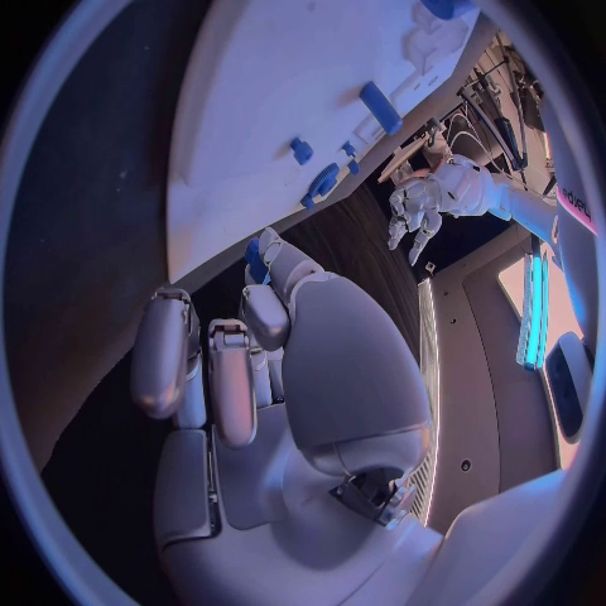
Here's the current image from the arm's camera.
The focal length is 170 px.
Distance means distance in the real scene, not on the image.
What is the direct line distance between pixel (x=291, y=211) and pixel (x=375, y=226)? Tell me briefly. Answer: Looks like 206.1 cm.
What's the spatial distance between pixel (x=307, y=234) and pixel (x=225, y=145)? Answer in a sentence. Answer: It comes to 106.1 cm.
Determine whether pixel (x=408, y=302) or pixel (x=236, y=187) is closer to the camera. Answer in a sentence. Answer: That would be pixel (x=236, y=187).
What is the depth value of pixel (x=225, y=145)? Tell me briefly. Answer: Estimated at 6.5 cm.
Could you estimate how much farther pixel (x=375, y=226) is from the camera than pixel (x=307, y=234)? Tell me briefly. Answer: 89.5 cm, approximately.
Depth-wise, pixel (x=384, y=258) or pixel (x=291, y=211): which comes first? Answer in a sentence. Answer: Pixel (x=291, y=211) sits closer.
